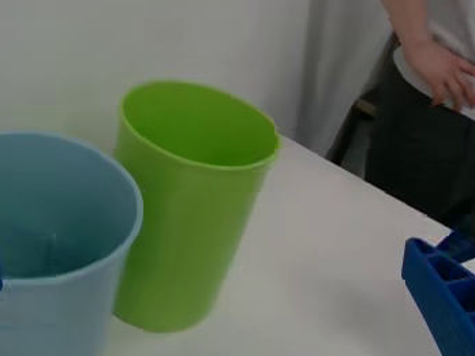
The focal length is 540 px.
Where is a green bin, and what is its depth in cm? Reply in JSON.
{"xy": [198, 169], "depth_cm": 46.3}
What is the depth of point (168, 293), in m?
0.540
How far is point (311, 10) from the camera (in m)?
1.059
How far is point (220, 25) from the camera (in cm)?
81.2
